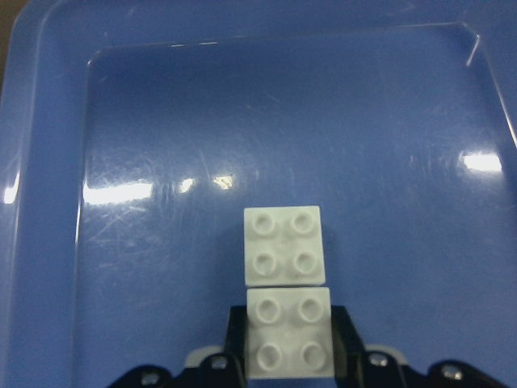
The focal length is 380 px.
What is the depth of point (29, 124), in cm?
16.2
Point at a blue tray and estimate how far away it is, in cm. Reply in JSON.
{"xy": [157, 117], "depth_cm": 19.7}
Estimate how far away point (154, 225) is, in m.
0.178
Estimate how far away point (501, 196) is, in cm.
18.2
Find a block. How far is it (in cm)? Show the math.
Position in the image: (283, 236)
Edge pixels: (282, 207), (285, 285)
Apparent size = sqrt((285 - 282)^2 + (285 - 207)^2) = 78 px
Physical size: about 3.2 cm
Distance = focal length * physical size / apparent size = 380 * 3.2 / 78 = 15.6 cm
